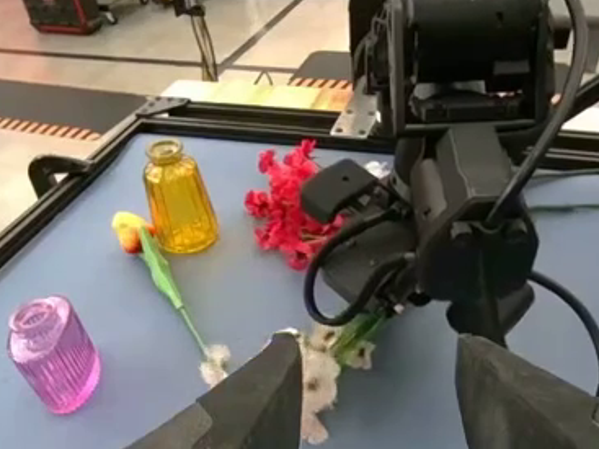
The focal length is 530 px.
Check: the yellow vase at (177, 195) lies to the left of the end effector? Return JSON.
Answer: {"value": true}
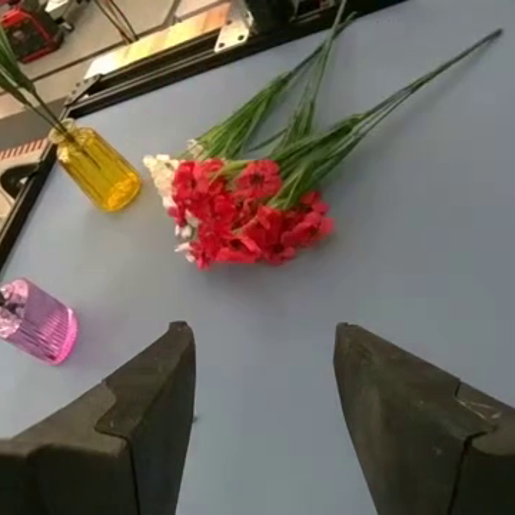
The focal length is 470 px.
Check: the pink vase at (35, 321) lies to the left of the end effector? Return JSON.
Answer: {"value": true}
